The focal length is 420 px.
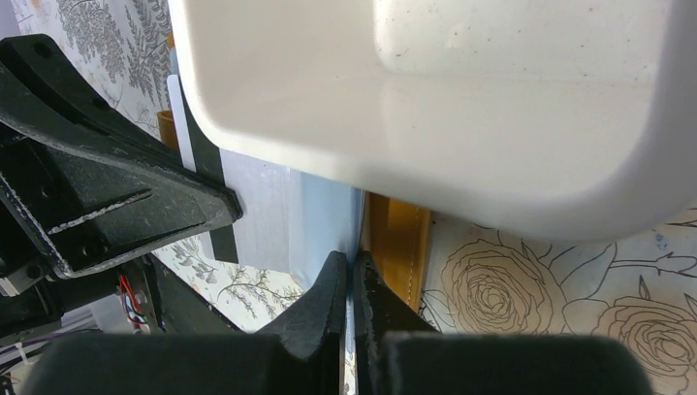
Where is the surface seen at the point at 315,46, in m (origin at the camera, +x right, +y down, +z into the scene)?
(-0.009, -0.041, 0.114)

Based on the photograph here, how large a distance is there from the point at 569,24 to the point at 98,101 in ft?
0.62

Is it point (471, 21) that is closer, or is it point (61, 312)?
point (471, 21)

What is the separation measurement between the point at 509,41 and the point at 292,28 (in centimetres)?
5.4

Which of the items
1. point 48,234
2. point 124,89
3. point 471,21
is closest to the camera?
point 471,21

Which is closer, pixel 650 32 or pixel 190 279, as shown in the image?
pixel 650 32

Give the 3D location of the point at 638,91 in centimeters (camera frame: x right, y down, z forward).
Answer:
(5.8, -2.1, 8.3)

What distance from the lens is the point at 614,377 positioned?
3.0 centimetres

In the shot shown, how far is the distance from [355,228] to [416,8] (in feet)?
0.22

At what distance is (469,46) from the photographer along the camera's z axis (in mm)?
108

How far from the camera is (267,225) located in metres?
0.17

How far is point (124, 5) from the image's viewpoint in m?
0.27

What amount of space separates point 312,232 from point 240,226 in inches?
1.52

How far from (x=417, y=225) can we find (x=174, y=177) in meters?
0.10

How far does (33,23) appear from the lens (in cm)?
44.4

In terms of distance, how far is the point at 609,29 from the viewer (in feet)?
0.28

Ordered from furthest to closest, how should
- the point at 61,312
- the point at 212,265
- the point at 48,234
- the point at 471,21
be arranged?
the point at 61,312 > the point at 212,265 > the point at 48,234 > the point at 471,21

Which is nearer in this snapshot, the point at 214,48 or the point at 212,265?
the point at 214,48

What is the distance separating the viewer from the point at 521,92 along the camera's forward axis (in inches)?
3.63

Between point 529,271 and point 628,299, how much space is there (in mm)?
25

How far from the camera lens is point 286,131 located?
8.2 cm

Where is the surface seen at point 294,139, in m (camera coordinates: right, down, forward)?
(-0.010, -0.010, 0.076)

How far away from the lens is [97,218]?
188 mm
